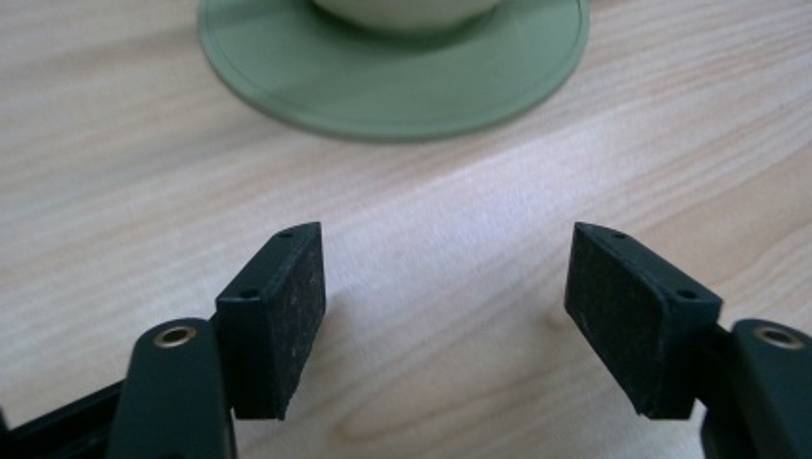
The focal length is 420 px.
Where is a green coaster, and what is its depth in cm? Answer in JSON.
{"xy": [347, 81], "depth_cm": 14.6}
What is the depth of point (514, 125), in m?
0.144
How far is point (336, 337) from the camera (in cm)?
10.6
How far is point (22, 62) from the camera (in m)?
0.154
